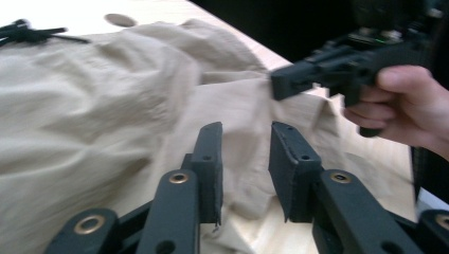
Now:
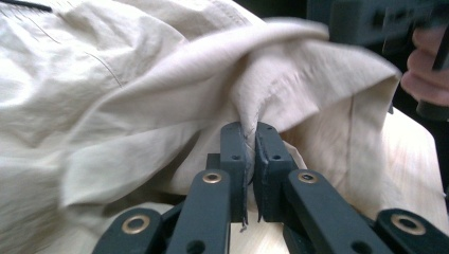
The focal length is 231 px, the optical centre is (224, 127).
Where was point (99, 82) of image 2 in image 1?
[134, 96]
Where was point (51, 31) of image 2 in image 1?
[94, 58]
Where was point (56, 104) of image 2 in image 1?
[106, 112]
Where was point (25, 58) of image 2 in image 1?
[83, 80]
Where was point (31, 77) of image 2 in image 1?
[87, 94]
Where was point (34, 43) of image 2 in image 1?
[88, 69]
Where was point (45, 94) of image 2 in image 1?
[99, 106]
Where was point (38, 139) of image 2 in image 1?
[94, 138]
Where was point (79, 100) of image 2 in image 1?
[121, 109]
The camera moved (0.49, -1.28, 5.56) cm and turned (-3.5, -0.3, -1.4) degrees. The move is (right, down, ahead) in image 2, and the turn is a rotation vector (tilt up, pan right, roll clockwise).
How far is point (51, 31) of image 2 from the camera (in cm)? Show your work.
Match in image 1: (94, 58)
Lens distortion: small
Corrected for the turn = (94, 58) rotated by (3.5, 0.3, 1.4) degrees = (95, 39)
Parallax in x = 95 - 51 = 44 px
Pixels from centre = 95 - 224 = -129 px
Depth = (focal length * move right - pixels from centre * move ahead) / parallax = (231 * 0.49 - (-129) * 5.56) / 44 = (113.19 - (-717.24)) / 44 = 830.43 / 44 = 18.9 cm
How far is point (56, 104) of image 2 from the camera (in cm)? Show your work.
Match in image 1: (106, 112)
Lens distortion: small
Corrected for the turn = (106, 112) rotated by (3.5, 0.3, 1.4) degrees = (107, 95)
Parallax in x = 107 - 56 = 51 px
Pixels from centre = 107 - 224 = -117 px
Depth = (focal length * move right - pixels from centre * move ahead) / parallax = (231 * 0.49 - (-117) * 5.56) / 51 = (113.19 - (-650.52)) / 51 = 763.71 / 51 = 15.0 cm
